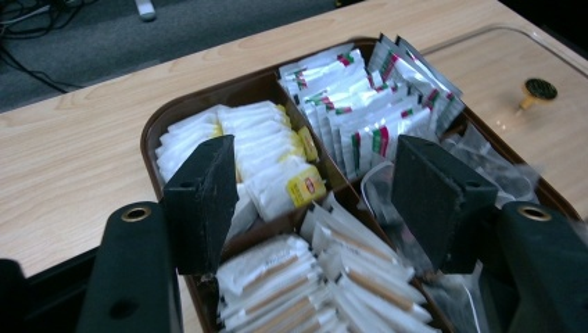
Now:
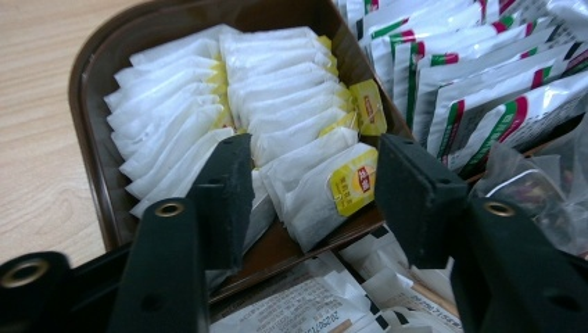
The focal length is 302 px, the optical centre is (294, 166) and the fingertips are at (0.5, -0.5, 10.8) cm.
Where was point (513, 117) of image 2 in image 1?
[381, 138]
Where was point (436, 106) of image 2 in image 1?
[341, 137]
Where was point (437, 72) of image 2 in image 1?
[340, 118]
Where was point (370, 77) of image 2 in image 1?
[304, 124]
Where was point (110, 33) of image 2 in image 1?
[158, 116]
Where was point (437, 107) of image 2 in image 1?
[342, 137]
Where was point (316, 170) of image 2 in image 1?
[278, 181]
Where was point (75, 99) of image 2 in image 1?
[144, 152]
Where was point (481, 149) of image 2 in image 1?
[373, 158]
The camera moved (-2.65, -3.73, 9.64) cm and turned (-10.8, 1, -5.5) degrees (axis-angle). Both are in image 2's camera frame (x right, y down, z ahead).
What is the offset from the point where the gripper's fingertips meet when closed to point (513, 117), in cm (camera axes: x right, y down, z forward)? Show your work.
Match in image 1: (381, 138)
Lens distortion: small
Corrected for the turn = (381, 138) rotated by (10.8, -1, 5.5) degrees = (383, 88)
Parallax in x = 383 - 513 = -130 px
Pixels from centre = 383 - 294 = 89 px
Depth = (focal length · move right - pixels from centre · move ahead) / parallax = (302 · (-2.65) - 89 · 9.64) / (-130) = (-800.3 - 857.96) / (-130) = -1658.26 / (-130) = 12.8 cm
Right of the camera = (x - centre x) · depth / focal length = (513 - 294) · 12.8 / 302 = 9.3 cm
Down from the camera = (y - centre y) · depth / focal length = (117 - 166) · 12.8 / 302 = -2.1 cm
From the fingertips = (right, down, depth) - fingertips = (9.3, -2.1, 12.8) - (0.5, -0.5, 10.8) = (8.8, -1.6, 2.0) cm
Between the fingers? no
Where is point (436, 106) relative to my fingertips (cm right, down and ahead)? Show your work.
Match in image 1: (341, 137)
Lens distortion: small
Corrected for the turn = (341, 137) rotated by (10.8, -1, 5.5) degrees = (343, 83)
Parallax in x = 343 - 436 = -93 px
Pixels from centre = 343 - 294 = 49 px
Depth = (focal length · move right - pixels from centre · move ahead) / parallax = (302 · (-2.65) - 49 · 9.64) / (-93) = (-800.3 - 472.36) / (-93) = -1272.66 / (-93) = 13.7 cm
Right of the camera = (x - centre x) · depth / focal length = (436 - 294) · 13.7 / 302 = 6.4 cm
Down from the camera = (y - centre y) · depth / focal length = (106 - 166) · 13.7 / 302 = -2.7 cm
From the fingertips = (right, down, depth) - fingertips = (6.4, -2.7, 13.7) - (0.5, -0.5, 10.8) = (5.9, -2.2, 2.9) cm
Between the fingers? no
